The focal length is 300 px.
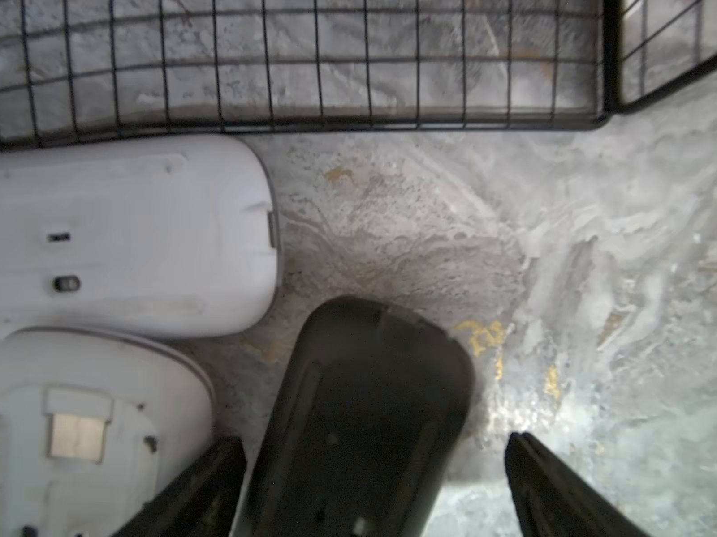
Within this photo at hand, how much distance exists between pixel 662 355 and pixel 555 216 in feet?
0.200

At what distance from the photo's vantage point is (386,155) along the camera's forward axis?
3.96 inches

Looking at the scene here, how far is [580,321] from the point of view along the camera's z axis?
0.332ft

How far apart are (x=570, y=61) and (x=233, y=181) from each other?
0.110 m

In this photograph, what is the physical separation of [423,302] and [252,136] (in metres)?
0.077

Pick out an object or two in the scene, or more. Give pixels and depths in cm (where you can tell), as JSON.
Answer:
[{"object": "black mouse", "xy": [361, 372]}, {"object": "upturned mouse", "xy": [111, 236], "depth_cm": 8.1}]

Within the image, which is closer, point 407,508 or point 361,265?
point 407,508

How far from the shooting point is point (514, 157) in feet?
0.326

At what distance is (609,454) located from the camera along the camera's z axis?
0.103m

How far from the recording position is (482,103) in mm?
97

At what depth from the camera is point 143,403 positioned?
3.12 inches

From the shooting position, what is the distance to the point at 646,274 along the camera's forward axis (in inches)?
3.92

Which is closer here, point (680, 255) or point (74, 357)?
point (74, 357)

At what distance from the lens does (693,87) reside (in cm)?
9.6

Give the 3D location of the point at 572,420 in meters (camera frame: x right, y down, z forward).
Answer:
(0.077, 0.051, 0.103)

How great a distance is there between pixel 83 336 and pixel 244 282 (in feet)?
0.137

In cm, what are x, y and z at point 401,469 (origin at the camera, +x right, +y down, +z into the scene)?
(1.1, 4.9, 7.8)
